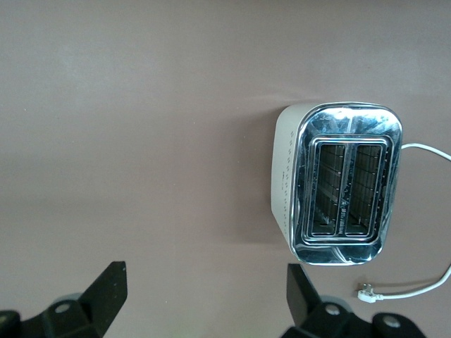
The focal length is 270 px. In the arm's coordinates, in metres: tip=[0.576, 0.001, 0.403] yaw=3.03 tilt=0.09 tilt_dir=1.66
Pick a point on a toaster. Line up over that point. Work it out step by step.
Toaster: at (345, 183)
Where the gripper would land: (216, 159)
Offset right in the image ≈ 0.189 m
Offset up in the image ≈ -0.009 m
Image right, in the arm's axes = (cos(yaw), sin(yaw)) = (cos(3.03), sin(3.03)) = (-0.994, 0.111)
Image up, in the arm's axes = (-sin(yaw), cos(yaw)) = (-0.111, -0.994)
Move = offset right · image right + offset up · image up = 0.189 · (-0.994, 0.111) + (-0.009) · (-0.111, -0.994) = (-0.187, 0.030) m
Goal = tip + move = (0.576, 0.001) + (-0.187, 0.030) = (0.389, 0.031) m
Distance to move = √((-0.187)² + 0.030²) = 0.189 m
Lined up before the move (within 0.02 m)? 0.189 ≥ 0.02, so no
